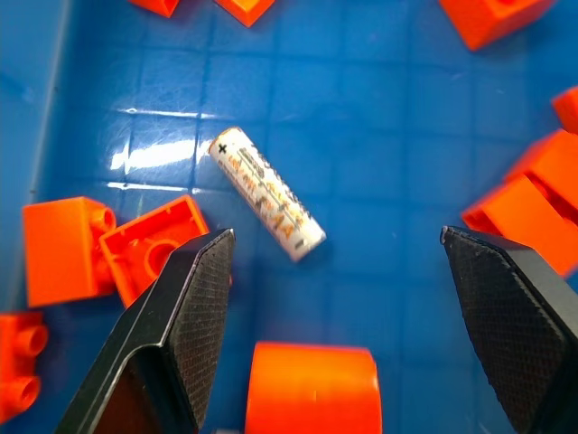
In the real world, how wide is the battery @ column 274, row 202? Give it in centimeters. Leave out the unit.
1.3
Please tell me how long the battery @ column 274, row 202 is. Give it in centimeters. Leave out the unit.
4.6
